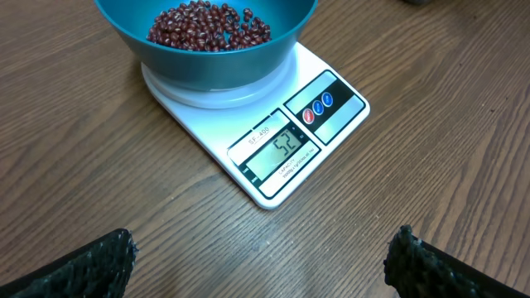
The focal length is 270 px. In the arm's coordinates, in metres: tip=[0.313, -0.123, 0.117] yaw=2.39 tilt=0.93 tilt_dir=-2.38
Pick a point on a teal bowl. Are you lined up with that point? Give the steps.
Teal bowl: pixel (201, 70)
Going straight down, the gripper lands at: (253, 268)
Gap right in the picture ≈ -0.040 m
Gap up in the picture ≈ 0.117 m
Picture right, in the arm's axes = (cos(yaw), sin(yaw)) = (cos(2.39), sin(2.39)) = (-0.731, 0.683)
Picture up, in the arm's axes = (-sin(yaw), cos(yaw)) = (-0.683, -0.731)
Move = gap right * picture right + gap up * picture up = -0.040 * (-0.731, 0.683) + 0.117 * (-0.683, -0.731) = (-0.051, -0.113) m
New position = tip + move = (0.313, -0.123) + (-0.051, -0.113) = (0.262, -0.236) m
Distance to move = sqrt((-0.051)^2 + (-0.113)^2) = 0.124 m
Lined up (within 0.02 m)? 0.124 >= 0.02, so no
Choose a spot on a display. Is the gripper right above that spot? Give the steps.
Display: pixel (282, 146)
Going straight down, the gripper lands at: (253, 268)
Gap right in the picture ≈ 0.023 m
Gap up in the picture ≈ 0.097 m
Picture right, in the arm's axes = (cos(yaw), sin(yaw)) = (cos(2.39), sin(2.39)) = (-0.731, 0.683)
Picture up, in the arm's axes = (-sin(yaw), cos(yaw)) = (-0.683, -0.731)
Move = gap right * picture right + gap up * picture up = 0.023 * (-0.731, 0.683) + 0.097 * (-0.683, -0.731) = (-0.083, -0.055) m
New position = tip + move = (0.313, -0.123) + (-0.083, -0.055) = (0.230, -0.178) m
Distance to move = sqrt((-0.083)^2 + (-0.055)^2) = 0.100 m
Lined up (within 0.02 m)? 0.100 >= 0.02, so no
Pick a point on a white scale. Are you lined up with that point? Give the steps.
White scale: pixel (271, 125)
Going straight down, the gripper lands at: (253, 268)
Gap right in the picture ≈ 0.012 m
Gap up in the picture ≈ 0.116 m
Picture right, in the arm's axes = (cos(yaw), sin(yaw)) = (cos(2.39), sin(2.39)) = (-0.731, 0.683)
Picture up, in the arm's axes = (-sin(yaw), cos(yaw)) = (-0.683, -0.731)
Move = gap right * picture right + gap up * picture up = 0.012 * (-0.731, 0.683) + 0.116 * (-0.683, -0.731) = (-0.088, -0.077) m
New position = tip + move = (0.313, -0.123) + (-0.088, -0.077) = (0.225, -0.200) m
Distance to move = sqrt((-0.088)^2 + (-0.077)^2) = 0.117 m
Lined up (within 0.02 m)? 0.117 >= 0.02, so no
